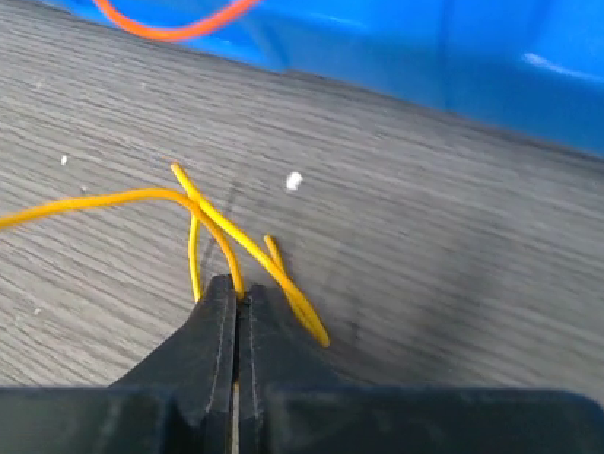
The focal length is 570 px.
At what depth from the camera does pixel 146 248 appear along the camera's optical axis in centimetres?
16.5

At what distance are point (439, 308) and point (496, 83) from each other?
0.192 feet

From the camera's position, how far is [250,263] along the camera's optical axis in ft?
0.507

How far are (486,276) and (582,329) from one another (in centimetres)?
2.2

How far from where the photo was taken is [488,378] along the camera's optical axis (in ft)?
0.435

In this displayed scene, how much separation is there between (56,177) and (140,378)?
0.392 ft

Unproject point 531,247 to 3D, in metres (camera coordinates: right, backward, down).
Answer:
(0.052, -0.135, 0.005)

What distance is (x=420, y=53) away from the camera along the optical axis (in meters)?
0.099

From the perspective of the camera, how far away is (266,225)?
0.155 metres

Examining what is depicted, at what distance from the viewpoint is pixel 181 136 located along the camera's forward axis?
0.554ft

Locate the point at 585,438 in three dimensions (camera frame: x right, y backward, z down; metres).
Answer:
(0.017, -0.035, 0.012)

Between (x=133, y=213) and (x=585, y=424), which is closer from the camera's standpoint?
(x=585, y=424)

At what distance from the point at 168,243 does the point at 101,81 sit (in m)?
0.062

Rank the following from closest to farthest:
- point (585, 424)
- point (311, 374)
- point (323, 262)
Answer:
point (585, 424)
point (311, 374)
point (323, 262)

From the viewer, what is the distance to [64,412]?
33 mm

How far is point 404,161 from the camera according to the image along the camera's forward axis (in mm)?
148

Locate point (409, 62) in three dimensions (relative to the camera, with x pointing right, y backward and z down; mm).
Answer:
(19, -104, -29)

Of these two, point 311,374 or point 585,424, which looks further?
point 311,374

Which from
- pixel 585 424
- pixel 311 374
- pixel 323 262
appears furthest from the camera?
pixel 323 262

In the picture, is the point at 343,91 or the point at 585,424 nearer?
the point at 585,424

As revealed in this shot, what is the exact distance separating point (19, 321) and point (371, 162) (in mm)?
119

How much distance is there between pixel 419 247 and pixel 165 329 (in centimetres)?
7.3

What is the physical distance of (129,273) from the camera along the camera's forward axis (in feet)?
0.542
